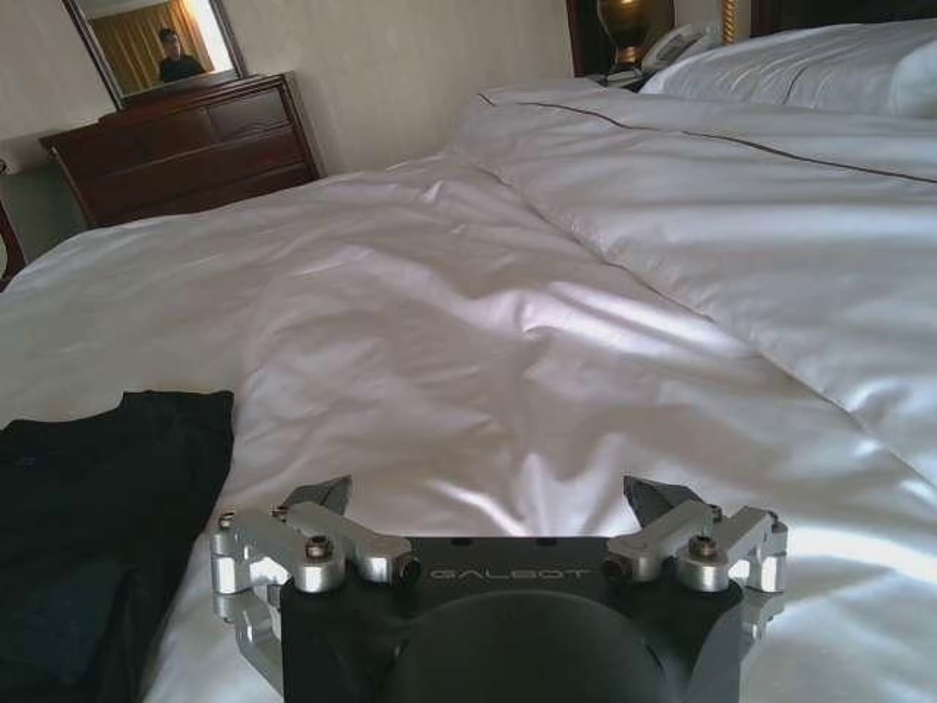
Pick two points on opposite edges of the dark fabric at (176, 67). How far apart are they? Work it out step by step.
Actual size ≈ 20.9 cm
Endpoints: (160, 71), (200, 63)
Apparent size = sqrt((200 - 160)^2 + (71 - 63)^2) = 41 px
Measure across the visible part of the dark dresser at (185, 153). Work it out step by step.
Actual size ≈ 115.0 cm
Endpoints: (70, 184), (302, 122)
Apparent size = sqrt((302 - 70)^2 + (184 - 122)^2) = 240 px
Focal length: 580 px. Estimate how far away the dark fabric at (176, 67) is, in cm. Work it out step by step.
Distance = focal length * actual size / apparent size = 580 * 20.9 / 41 = 295.7 cm
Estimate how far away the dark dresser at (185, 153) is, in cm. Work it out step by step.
Distance = focal length * actual size / apparent size = 580 * 115.0 / 240 = 277.9 cm
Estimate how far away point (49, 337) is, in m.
0.854
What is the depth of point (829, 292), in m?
0.384
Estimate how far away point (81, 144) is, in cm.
266.2
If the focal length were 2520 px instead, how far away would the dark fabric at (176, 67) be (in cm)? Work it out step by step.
Distance = focal length * actual size / apparent size = 2520 * 20.9 / 41 = 1284.6 cm
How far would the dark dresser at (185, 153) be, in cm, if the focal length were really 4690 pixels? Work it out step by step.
Distance = focal length * actual size / apparent size = 4690 * 115.0 / 240 = 2247.3 cm
